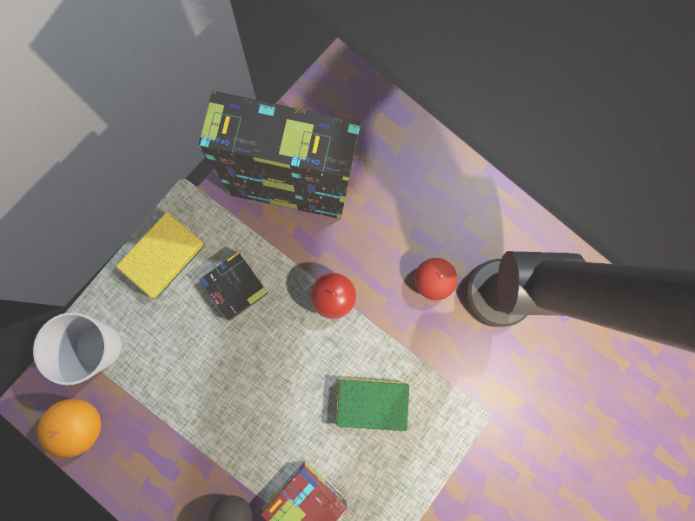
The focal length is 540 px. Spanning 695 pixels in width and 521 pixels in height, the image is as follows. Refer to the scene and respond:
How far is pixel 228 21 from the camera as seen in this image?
1092 mm

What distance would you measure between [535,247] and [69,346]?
0.67 metres

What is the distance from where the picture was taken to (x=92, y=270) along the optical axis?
4.546ft

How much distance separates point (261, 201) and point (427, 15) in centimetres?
106.2

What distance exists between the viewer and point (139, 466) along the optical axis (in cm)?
73.2

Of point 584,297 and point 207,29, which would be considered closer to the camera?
point 584,297

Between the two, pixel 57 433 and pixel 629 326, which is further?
pixel 57 433

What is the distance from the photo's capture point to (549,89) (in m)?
1.55

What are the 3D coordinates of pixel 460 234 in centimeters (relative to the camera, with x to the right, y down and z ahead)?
(16.8, -3.9, 79.9)

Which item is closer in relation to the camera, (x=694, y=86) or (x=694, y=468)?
(x=694, y=468)

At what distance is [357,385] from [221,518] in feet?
0.78

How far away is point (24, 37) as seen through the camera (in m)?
0.71

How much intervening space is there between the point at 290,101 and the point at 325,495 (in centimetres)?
56.3

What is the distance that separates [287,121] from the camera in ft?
1.92

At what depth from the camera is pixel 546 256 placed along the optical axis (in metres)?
0.61

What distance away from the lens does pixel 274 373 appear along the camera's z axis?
29.82 inches

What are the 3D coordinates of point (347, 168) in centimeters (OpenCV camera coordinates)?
(0.0, -10.0, 58.2)

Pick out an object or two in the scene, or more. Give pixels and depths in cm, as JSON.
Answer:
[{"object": "sponge", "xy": [160, 255], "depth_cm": 74.6}, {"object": "box", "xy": [280, 153], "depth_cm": 58.0}, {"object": "cup", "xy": [75, 348], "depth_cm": 74.0}]
